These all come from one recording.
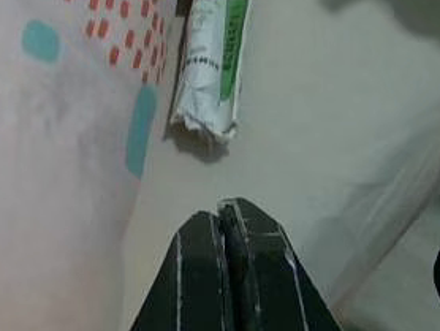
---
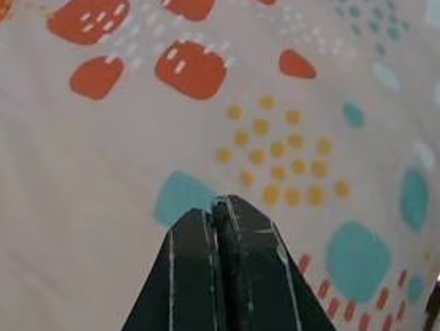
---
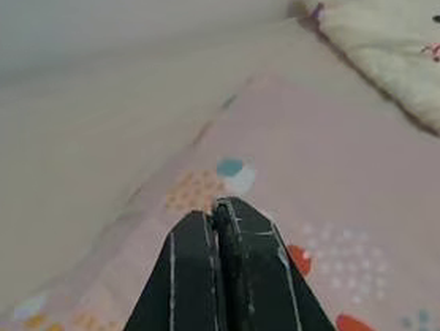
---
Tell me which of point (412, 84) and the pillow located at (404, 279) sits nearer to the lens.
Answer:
the pillow located at (404, 279)
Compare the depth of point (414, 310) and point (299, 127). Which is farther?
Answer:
point (299, 127)
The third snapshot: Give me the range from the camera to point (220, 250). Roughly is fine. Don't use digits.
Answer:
ninety-six millimetres
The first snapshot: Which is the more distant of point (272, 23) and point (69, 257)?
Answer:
point (272, 23)
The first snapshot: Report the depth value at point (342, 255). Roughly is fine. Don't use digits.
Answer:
three hundred thirty-six millimetres
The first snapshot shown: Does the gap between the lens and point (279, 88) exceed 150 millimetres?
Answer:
yes
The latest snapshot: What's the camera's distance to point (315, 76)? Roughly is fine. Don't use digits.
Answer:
eight hundred ninety-two millimetres
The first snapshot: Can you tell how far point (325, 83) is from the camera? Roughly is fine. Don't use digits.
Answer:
three hundred fifty-eight millimetres
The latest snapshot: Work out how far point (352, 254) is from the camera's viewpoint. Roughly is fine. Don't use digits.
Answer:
four hundred seventy-three millimetres
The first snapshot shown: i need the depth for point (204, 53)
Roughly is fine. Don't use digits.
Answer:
three hundred twenty-seven millimetres
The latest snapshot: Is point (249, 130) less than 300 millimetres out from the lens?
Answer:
no
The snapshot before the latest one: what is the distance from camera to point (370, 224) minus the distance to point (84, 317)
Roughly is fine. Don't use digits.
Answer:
fifty-four millimetres
